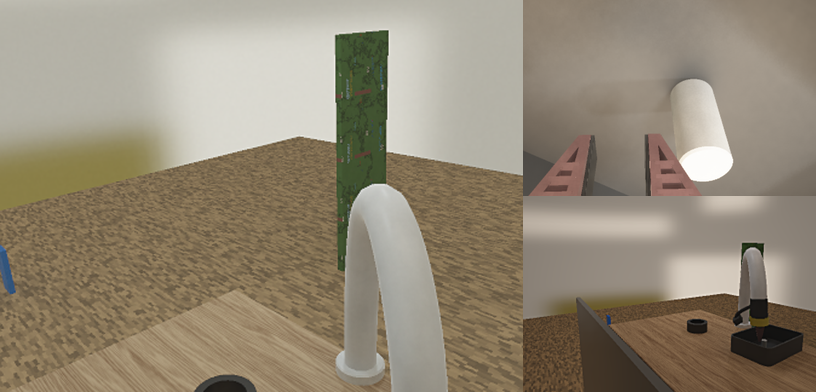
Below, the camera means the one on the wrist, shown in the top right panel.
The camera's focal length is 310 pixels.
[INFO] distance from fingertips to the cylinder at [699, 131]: 3 cm
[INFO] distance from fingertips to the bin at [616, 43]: 5 cm
